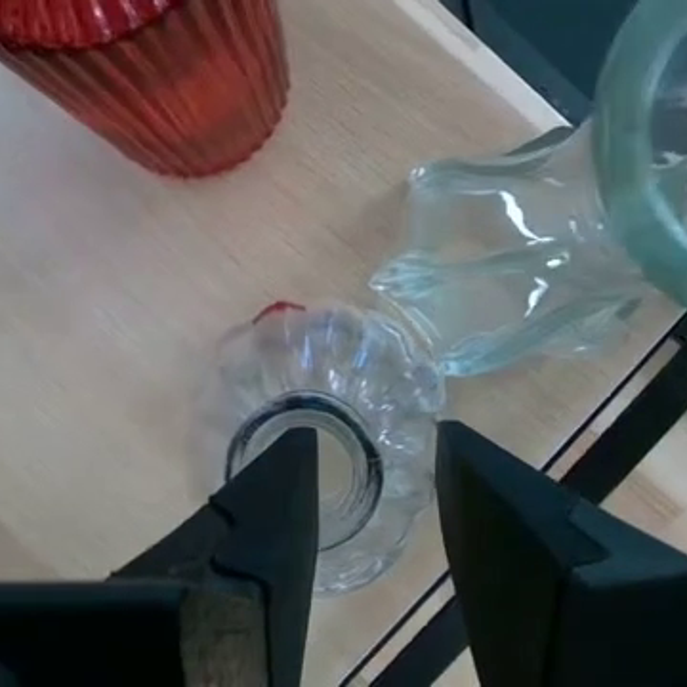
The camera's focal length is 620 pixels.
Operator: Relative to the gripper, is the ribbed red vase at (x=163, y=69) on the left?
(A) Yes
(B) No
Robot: (A) Yes
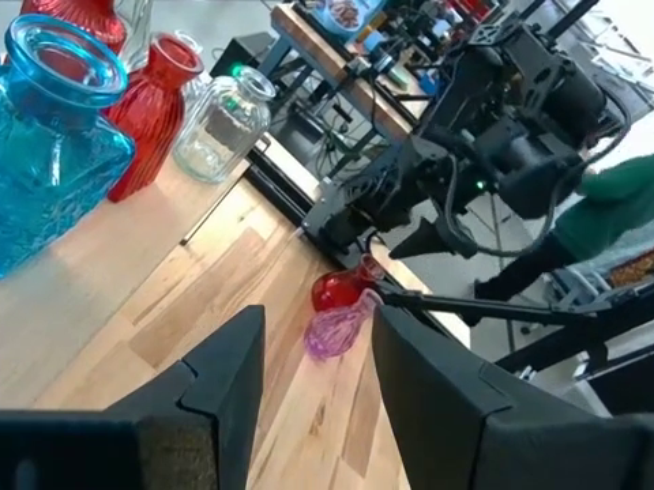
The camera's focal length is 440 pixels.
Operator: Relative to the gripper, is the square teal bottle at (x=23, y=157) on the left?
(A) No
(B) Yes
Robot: (B) Yes
